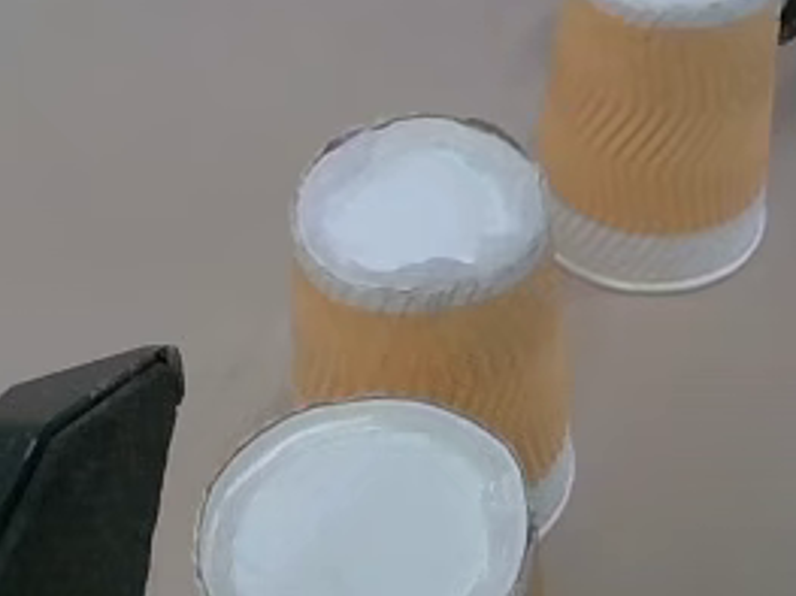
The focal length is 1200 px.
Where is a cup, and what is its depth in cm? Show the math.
Position in the image: (655, 128)
Endpoints: (549, 90), (769, 105)
Span in pixels = √((769 - 549)² + (105 - 90)²) = 221 px
Physical span ≈ 5.7 cm
Distance = focal length · physical span / span in pixels = 1200 · 5.7 / 221 = 31.0 cm
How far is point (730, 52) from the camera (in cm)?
28.9
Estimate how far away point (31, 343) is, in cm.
31.4
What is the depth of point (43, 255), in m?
0.336
